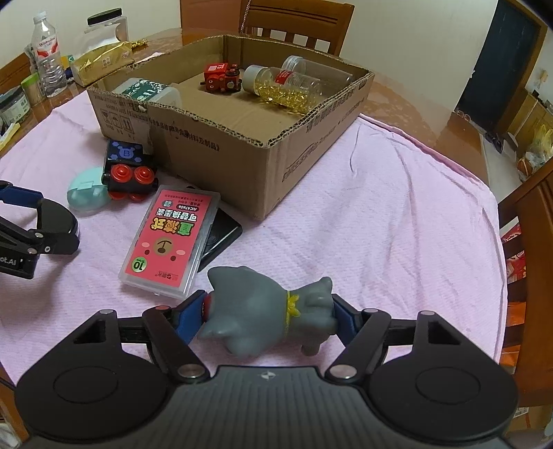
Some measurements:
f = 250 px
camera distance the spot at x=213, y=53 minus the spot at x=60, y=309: 17.7 cm.
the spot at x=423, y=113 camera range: 36.9 cm.
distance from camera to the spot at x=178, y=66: 29.8 cm.
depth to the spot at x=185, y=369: 5.7 cm.
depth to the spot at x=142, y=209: 21.1 cm.
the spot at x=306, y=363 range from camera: 15.3 cm.
